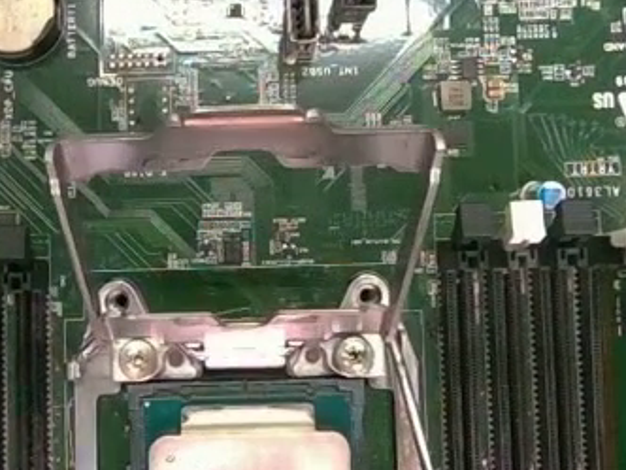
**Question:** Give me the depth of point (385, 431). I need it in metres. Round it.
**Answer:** roughly 0.17 m

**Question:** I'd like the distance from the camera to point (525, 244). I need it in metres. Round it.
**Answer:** roughly 0.16 m

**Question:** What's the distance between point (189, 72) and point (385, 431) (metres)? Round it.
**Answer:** roughly 0.09 m

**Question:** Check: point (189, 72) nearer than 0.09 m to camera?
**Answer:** no

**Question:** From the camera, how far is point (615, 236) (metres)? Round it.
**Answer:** roughly 0.16 m

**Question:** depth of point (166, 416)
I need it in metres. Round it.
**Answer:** roughly 0.16 m

